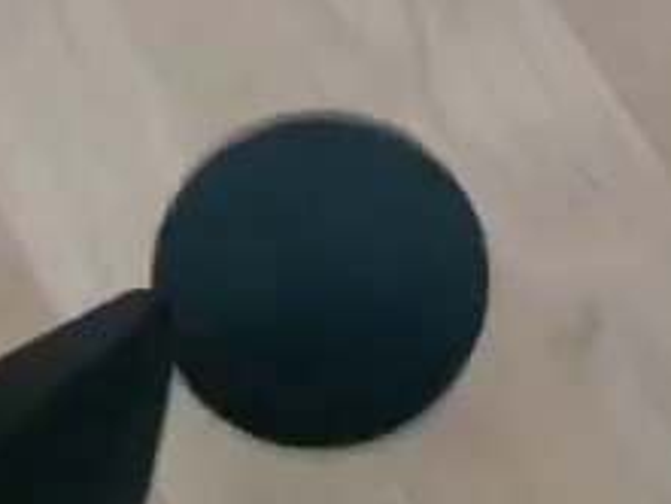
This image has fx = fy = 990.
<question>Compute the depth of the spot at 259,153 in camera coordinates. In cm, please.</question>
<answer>About 13.4 centimeters.</answer>
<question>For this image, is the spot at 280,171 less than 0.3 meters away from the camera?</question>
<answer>Yes.</answer>
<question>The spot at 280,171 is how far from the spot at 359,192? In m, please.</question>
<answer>About 0.011 meters.</answer>
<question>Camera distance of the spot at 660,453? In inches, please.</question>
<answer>About 8.9 inches.</answer>
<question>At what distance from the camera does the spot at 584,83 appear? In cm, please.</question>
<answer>About 23.4 centimeters.</answer>
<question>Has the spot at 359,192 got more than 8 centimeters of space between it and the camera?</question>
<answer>Yes.</answer>
